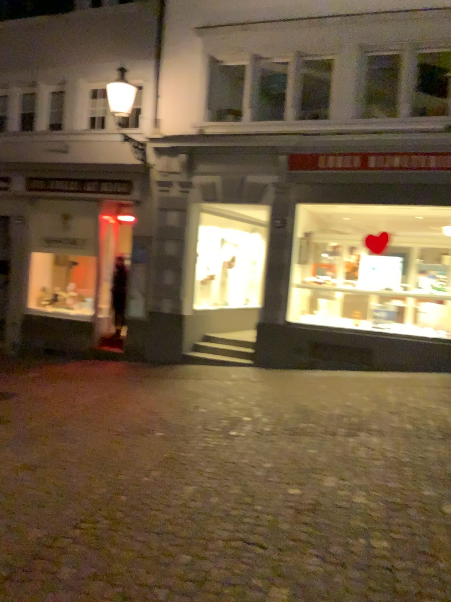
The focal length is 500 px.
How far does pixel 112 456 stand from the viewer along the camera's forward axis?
4133 mm

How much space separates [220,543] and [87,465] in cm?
165

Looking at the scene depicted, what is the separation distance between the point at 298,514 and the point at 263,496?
34 cm

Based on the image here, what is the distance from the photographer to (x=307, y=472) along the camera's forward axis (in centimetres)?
372

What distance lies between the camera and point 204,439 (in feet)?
14.6

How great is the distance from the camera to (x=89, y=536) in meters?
2.81

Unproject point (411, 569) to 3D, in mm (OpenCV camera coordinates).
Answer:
(882, 1297, 2375)

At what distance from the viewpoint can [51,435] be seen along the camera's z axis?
4.65 m

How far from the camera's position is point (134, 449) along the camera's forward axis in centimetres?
427

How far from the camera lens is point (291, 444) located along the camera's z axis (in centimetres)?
434

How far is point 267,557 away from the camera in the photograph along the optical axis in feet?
8.30

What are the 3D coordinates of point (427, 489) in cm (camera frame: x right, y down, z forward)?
(136, 131, 337)

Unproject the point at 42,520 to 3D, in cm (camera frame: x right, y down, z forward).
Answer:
(-111, 137, 305)

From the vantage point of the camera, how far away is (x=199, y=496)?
10.9 ft
